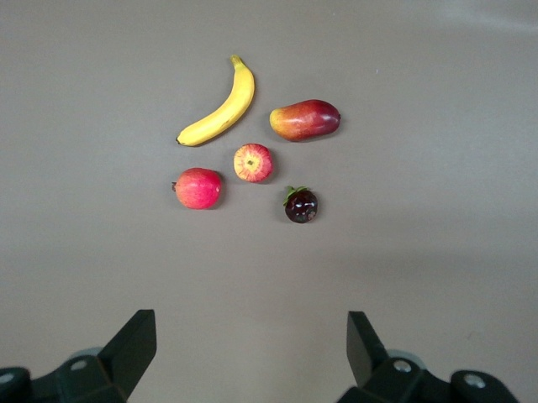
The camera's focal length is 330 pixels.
Q1. One person says the smooth pink-red round fruit near (198, 188) is left of the elongated dark-red-and-orange fruit near (305, 119) in the camera view; another says right. Which word did the correct person use: right or left?
A1. left

Q2. If the gripper ignored the item closer to the image's top edge, which of the smooth pink-red round fruit near (198, 188) or the elongated dark-red-and-orange fruit near (305, 119) would it pick?
A2. the smooth pink-red round fruit

Q3. Of the small dark round fruit near (300, 206) and the smooth pink-red round fruit near (198, 188), how many sit further left in the photo than the smooth pink-red round fruit near (198, 188): none or one?
A3. none

